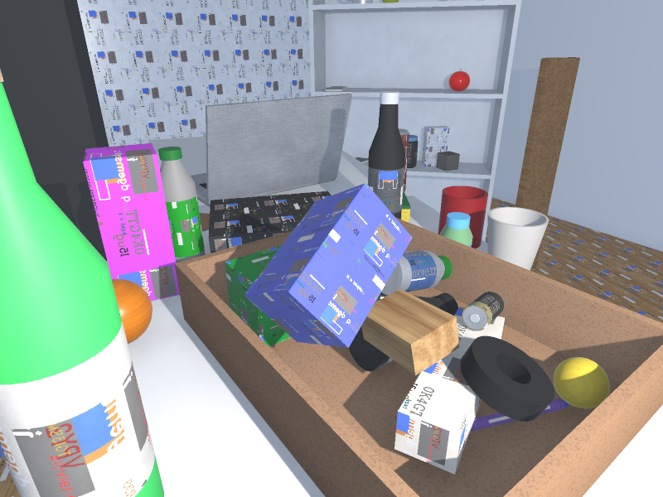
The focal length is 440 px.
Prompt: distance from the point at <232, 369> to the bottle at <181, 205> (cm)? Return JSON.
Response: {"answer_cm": 28.8}

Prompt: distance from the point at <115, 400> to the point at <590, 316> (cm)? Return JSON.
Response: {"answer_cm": 41.2}

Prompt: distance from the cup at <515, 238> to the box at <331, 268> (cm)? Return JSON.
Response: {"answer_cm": 33.1}

